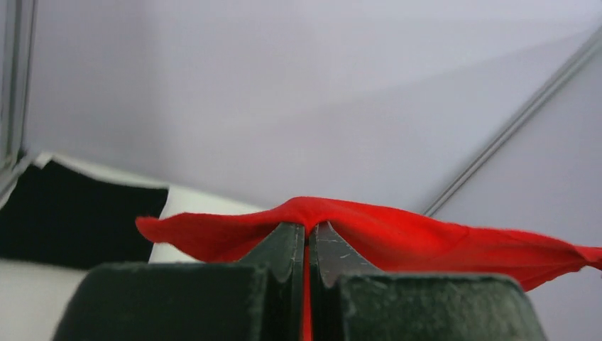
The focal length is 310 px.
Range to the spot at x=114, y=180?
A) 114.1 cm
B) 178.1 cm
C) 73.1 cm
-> C
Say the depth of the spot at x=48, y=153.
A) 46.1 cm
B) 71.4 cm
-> B
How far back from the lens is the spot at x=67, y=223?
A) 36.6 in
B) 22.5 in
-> B
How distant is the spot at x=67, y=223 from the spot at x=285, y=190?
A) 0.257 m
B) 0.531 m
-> B
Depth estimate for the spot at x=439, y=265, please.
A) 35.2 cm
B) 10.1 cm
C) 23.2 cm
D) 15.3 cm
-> D
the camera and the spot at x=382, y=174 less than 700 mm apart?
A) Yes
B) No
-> B
